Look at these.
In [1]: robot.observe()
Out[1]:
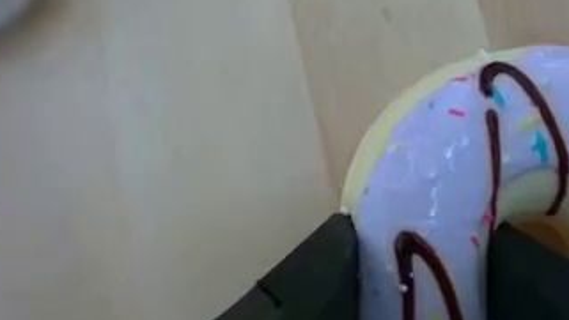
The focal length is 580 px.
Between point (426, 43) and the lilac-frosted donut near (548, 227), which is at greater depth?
point (426, 43)
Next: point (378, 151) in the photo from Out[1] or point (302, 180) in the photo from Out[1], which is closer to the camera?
point (378, 151) in the photo from Out[1]
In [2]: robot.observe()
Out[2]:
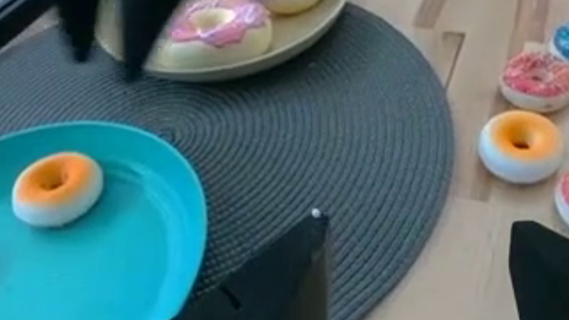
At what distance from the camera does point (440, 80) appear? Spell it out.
thirty-eight centimetres
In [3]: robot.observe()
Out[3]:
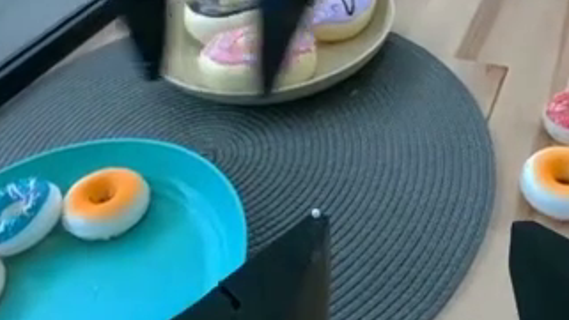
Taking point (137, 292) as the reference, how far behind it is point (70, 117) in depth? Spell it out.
thirteen centimetres
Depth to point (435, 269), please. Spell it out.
thirty centimetres
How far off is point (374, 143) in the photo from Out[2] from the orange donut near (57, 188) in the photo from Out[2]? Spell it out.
eighteen centimetres
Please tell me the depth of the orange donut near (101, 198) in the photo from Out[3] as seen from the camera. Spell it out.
thirty-six centimetres
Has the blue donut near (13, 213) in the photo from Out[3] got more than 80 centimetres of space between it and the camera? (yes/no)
no
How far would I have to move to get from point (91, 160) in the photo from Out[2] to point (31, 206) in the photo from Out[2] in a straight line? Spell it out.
four centimetres
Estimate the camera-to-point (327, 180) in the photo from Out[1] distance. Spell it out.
thirteen centimetres
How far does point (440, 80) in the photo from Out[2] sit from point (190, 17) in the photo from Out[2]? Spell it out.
eighteen centimetres
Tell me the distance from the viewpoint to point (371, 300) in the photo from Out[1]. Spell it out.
nine centimetres
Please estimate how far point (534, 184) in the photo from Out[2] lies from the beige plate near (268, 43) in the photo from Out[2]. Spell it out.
twenty centimetres
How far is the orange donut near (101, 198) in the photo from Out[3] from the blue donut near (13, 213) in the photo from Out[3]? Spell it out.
five centimetres
